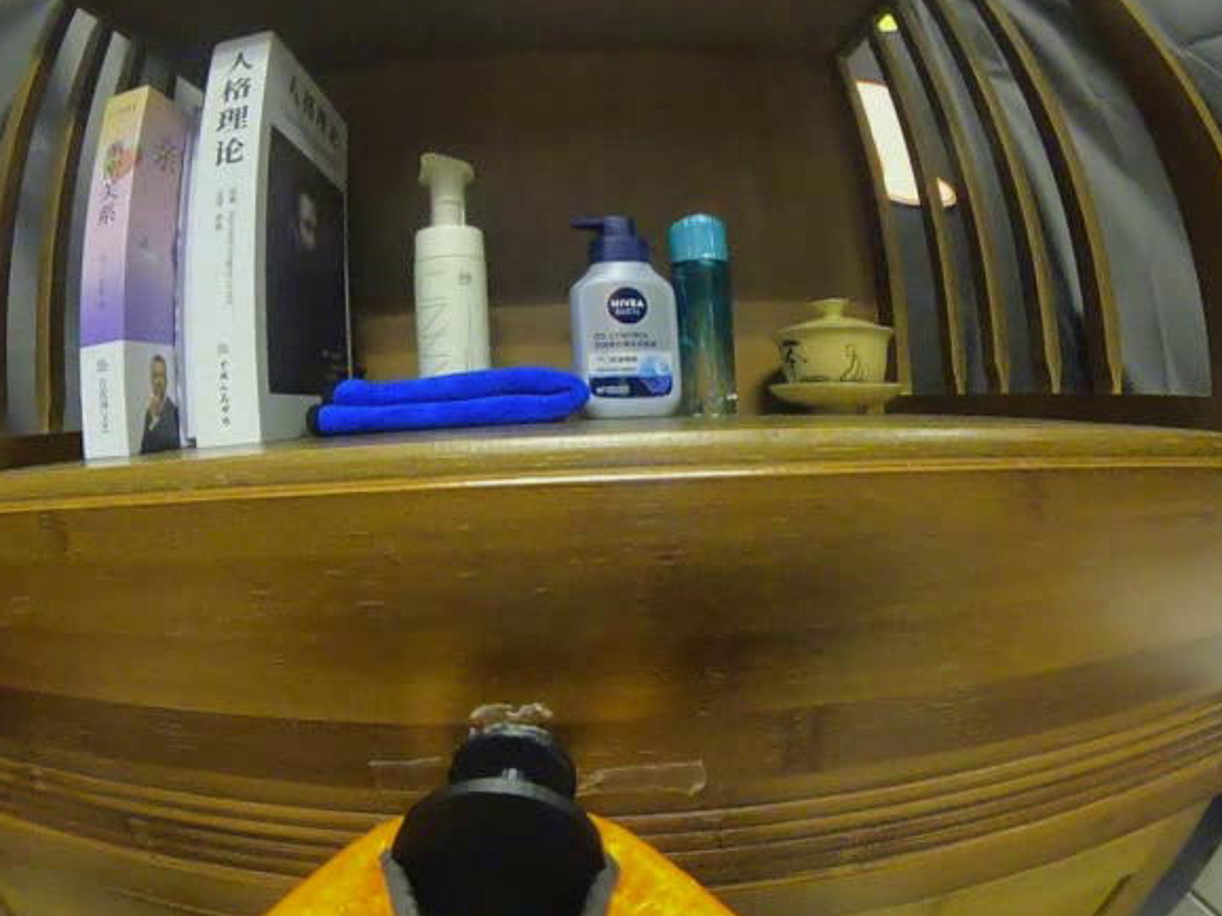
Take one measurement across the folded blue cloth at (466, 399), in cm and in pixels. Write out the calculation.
Real span ≈ 13.5 cm
Opposite edges: (314, 410), (588, 391)
Apparent span = √((588 - 314)² + (410 - 391)²) = 275 px
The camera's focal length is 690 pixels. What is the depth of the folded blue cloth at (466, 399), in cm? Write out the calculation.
Distance from the camera = focal length × real span / apparent span = 690 × 13.5 / 275 = 33.9 cm
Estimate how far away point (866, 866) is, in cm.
15.6
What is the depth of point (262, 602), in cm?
15.4
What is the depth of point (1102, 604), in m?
0.139
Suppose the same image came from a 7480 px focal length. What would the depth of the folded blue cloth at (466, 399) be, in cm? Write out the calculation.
Distance from the camera = focal length × real span / apparent span = 7480 × 13.5 / 275 = 367.2 cm
